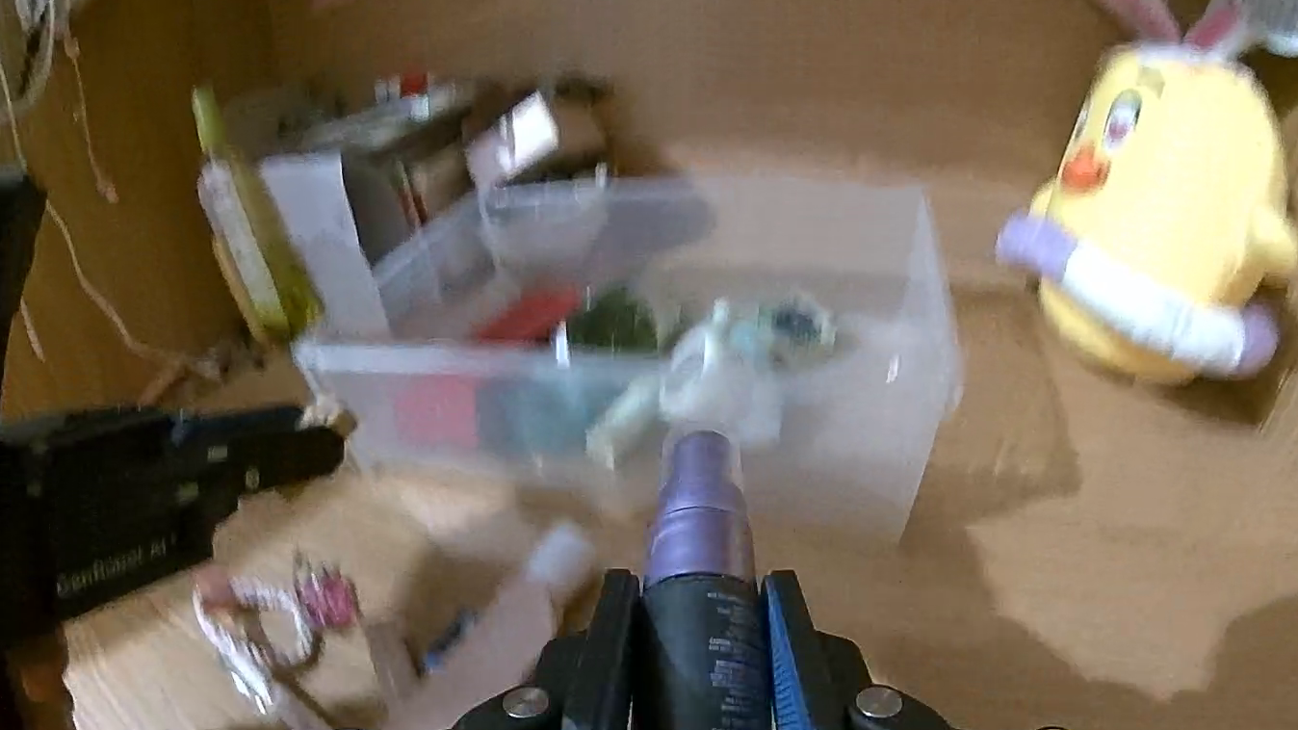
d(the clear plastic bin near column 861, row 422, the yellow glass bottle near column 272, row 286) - 16.3 in.
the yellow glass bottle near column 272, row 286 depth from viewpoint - 13.6 in.
